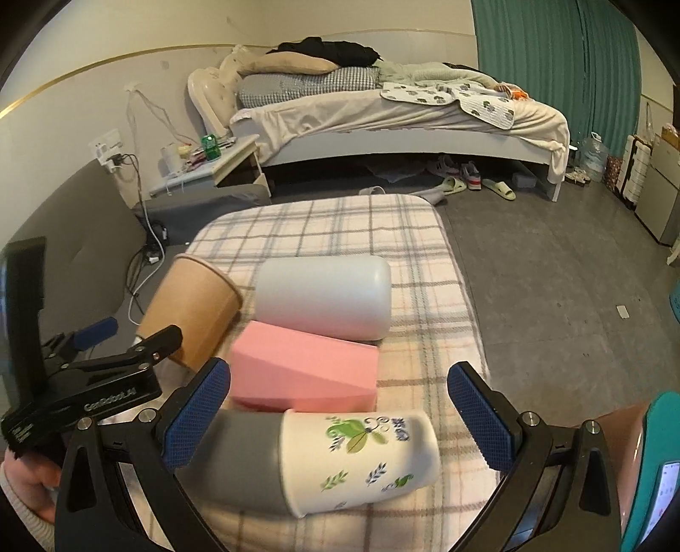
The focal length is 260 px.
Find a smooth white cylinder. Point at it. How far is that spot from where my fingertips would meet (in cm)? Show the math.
Where the fingertips would meet: at (342, 357), depth ≈ 12.9 cm
Smooth white cylinder: at (341, 297), depth ≈ 18.5 cm
Ahead = object depth - fingertip depth = 18.5 - 12.9 = 5.6 cm
Right of the fingertips ≈ 0.0 cm
Down from the fingertips ≈ -2.7 cm
Total distance = √(ahead² + right² + down²) = √(5.6² + 0.0² + (-2.7)²) = 6.2 cm
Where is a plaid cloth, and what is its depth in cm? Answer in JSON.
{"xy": [263, 88], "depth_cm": 119.2}
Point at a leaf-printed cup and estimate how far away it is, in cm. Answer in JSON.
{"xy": [338, 460], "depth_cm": 10.8}
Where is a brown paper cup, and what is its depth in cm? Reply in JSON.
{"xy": [199, 299], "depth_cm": 20.3}
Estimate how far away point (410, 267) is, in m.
0.280
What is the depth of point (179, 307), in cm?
19.2
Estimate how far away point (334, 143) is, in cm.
122.4
